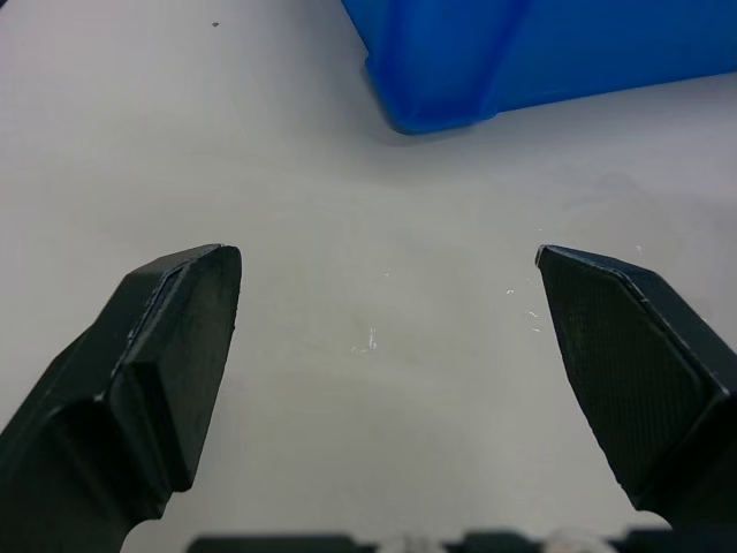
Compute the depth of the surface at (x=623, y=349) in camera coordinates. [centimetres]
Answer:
7.0 centimetres
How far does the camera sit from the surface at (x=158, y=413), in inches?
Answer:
2.4 inches
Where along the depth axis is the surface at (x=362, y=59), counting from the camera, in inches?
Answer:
8.1 inches
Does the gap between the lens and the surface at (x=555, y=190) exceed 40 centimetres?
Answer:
no
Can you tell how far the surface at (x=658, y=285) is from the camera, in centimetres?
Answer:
7.0 centimetres
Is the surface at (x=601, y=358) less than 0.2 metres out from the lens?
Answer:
yes
